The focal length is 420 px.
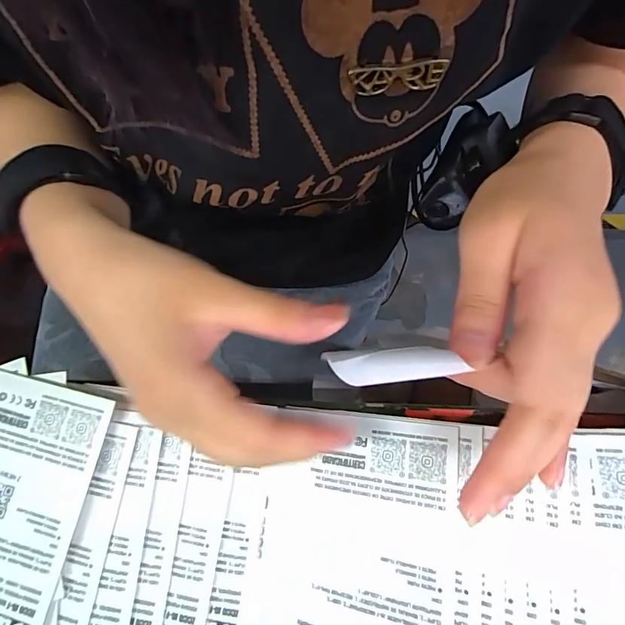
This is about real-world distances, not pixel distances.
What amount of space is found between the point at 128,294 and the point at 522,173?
159mm

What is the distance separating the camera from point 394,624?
17.9cm

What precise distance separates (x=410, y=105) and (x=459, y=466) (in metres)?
0.155

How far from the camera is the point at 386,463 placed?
0.647 feet

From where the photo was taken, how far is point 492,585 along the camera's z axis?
0.173m

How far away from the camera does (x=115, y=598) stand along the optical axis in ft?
0.664

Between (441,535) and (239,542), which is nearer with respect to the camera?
(441,535)

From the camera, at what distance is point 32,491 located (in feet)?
0.683

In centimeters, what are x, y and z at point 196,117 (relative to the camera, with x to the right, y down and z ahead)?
(-4.4, -7.4, 16.1)

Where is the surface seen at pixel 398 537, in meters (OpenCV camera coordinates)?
(0.038, 0.099, 0.188)

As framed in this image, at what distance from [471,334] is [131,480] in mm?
178

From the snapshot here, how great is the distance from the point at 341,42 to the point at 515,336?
11.7cm

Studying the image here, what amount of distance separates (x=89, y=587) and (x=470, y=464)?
0.618 ft

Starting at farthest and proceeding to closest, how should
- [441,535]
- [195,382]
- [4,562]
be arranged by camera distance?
[4,562] → [441,535] → [195,382]

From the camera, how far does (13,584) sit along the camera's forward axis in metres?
0.199

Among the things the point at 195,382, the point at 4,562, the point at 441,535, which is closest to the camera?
the point at 195,382

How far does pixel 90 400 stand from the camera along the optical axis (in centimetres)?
21.6

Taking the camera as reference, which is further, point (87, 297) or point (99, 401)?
point (99, 401)

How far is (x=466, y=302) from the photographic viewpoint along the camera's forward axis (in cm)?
14.9

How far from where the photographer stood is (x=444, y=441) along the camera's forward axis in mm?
190

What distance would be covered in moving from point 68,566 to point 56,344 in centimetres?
22.5

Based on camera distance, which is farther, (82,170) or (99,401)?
(99,401)

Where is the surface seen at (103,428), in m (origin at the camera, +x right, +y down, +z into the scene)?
(-0.105, 0.058, 0.212)
